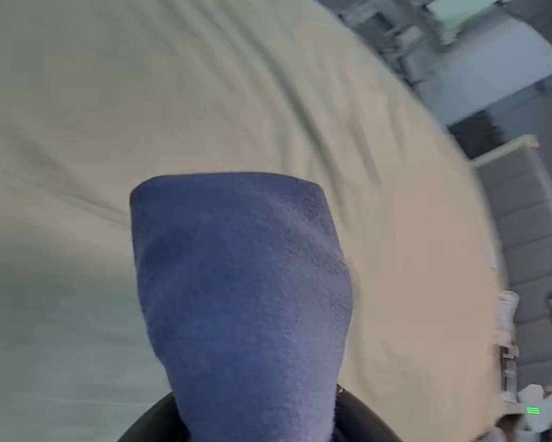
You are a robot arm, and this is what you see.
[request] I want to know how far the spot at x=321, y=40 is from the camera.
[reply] From the lens, the spot at x=321, y=40 is about 53.7 centimeters away.
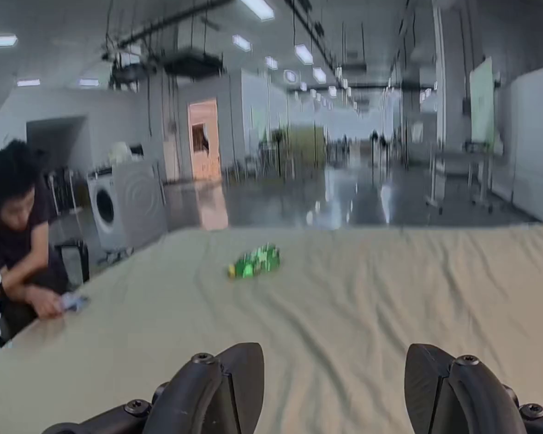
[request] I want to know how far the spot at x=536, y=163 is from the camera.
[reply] From the lens, the spot at x=536, y=163 is about 185.2 centimeters away.
